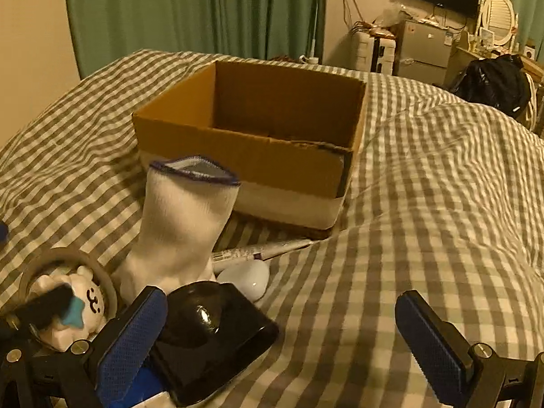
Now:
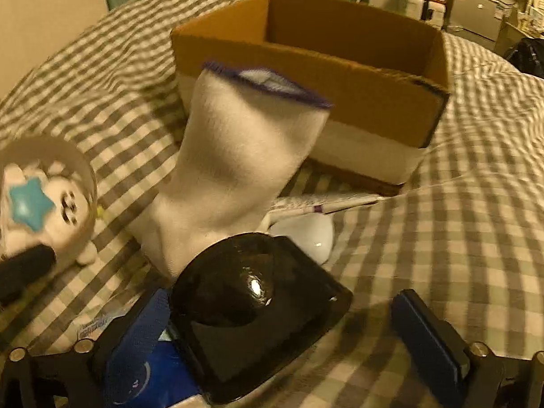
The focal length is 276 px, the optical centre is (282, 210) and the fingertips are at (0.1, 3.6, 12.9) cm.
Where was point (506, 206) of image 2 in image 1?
[411, 236]
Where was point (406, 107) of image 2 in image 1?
[317, 169]
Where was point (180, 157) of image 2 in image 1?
[142, 225]
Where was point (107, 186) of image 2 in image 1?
[91, 246]
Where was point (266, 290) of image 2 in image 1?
[215, 321]
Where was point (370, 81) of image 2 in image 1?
[285, 151]
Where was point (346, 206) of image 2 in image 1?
[281, 252]
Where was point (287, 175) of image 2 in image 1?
[213, 235]
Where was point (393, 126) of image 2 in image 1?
[310, 184]
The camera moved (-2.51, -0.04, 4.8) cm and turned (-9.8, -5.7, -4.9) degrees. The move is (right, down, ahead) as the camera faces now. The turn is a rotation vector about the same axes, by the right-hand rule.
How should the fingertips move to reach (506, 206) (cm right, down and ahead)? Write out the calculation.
In image 1: (411, 236)
Lens distortion: too large to triangulate
Estimated depth ~ 12.6 cm
Right of the camera ~ 13.5 cm
Down from the camera ~ -0.3 cm
From the fingertips = (right, down, depth) - fingertips = (13.5, -0.3, 12.6) - (0.1, 3.6, 12.9) = (13.4, -3.9, -0.3) cm
Between the fingers? no
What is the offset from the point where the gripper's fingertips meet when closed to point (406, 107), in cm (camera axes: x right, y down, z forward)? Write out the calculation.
In image 1: (317, 169)
Lens distortion: too large to triangulate
Estimated depth ~ 15.1 cm
Right of the camera ~ 7.8 cm
Down from the camera ~ -6.4 cm
From the fingertips = (right, down, depth) - fingertips = (7.8, -6.4, 15.1) - (0.1, 3.6, 12.9) = (7.7, -10.0, 2.2) cm
Between the fingers? no
